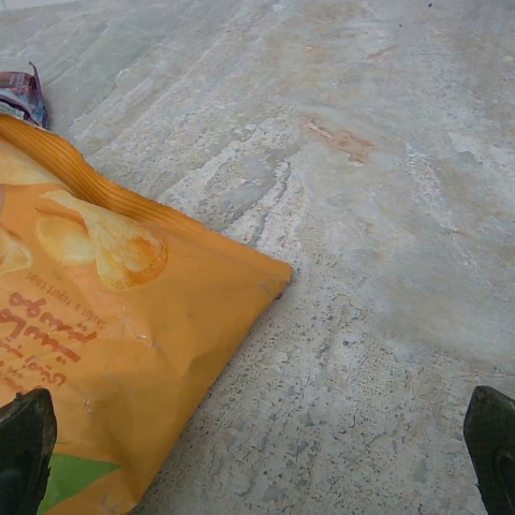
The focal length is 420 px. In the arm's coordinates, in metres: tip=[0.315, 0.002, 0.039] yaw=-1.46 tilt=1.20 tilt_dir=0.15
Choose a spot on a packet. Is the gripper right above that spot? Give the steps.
Packet: pixel (53, 279)
Spot straight below the gripper: (270, 458)
Error right in the picture ≈ -0.058 m
Error up in the picture ≈ 0.038 m
Picture right, in the arm's axes = (cos(yaw), sin(yaw)) = (cos(-1.46), sin(-1.46)) = (0.111, -0.994)
Picture up, in the arm's axes = (-sin(yaw), cos(yaw)) = (0.994, 0.111)
Move = error right * picture right + error up * picture up = -0.058 * (0.111, -0.994) + 0.038 * (0.994, 0.111) = (0.031, 0.062) m
Target = tip + move = (0.315, 0.002) + (0.031, 0.062) = (0.346, 0.064) m
Length of the move = sqrt(0.031^2 + 0.062^2) = 0.069 m
Lined up (within 0.02 m)? 0.069 >= 0.02, so no
